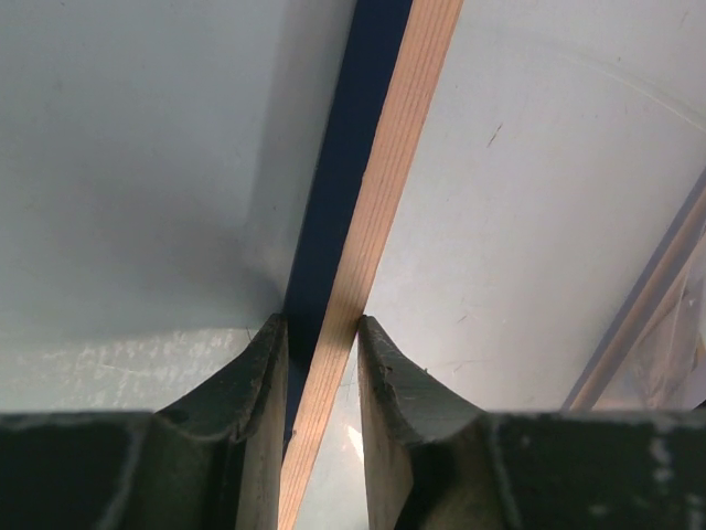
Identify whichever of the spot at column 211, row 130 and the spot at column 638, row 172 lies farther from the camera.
the spot at column 638, row 172

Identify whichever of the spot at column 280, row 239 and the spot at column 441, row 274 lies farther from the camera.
the spot at column 441, row 274

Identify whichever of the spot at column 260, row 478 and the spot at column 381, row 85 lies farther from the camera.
the spot at column 381, row 85

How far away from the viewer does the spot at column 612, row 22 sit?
~17.6 centimeters

